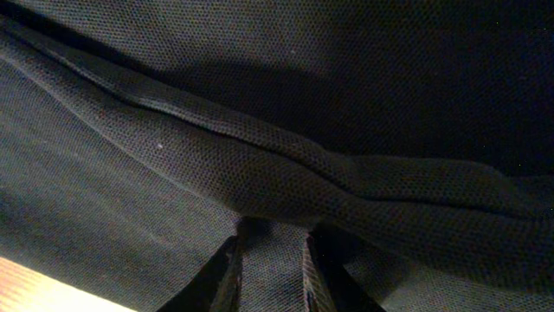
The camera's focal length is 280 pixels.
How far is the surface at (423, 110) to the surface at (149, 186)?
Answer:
Roughly 3.7 in.
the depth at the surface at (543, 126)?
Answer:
Roughly 2.7 in.
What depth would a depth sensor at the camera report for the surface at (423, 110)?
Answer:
Roughly 2.9 in.
